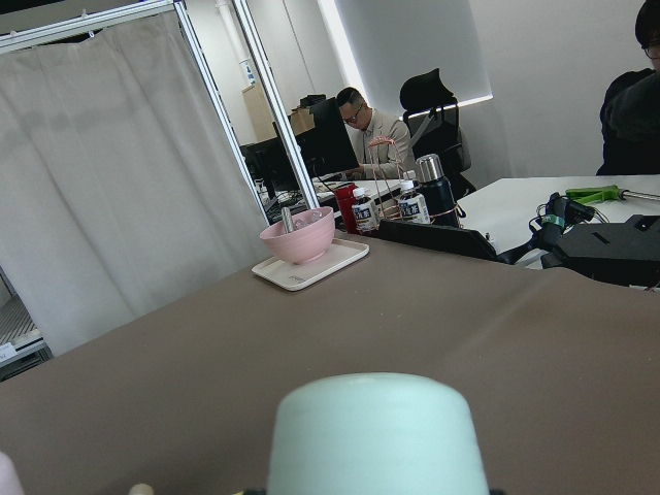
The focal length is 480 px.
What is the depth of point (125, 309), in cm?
175.5
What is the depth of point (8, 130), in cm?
155.8
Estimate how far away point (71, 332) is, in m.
1.678
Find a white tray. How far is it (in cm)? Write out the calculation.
Position in the image: (294, 277)
Endpoints: (266, 279), (368, 249)
Size in the image = sqrt((368 - 266)^2 + (279 - 249)^2) = 106 px
True size: about 25.2 cm
Depth = focal length * true size / size in the image = 480 * 25.2 / 106 = 114.1 cm
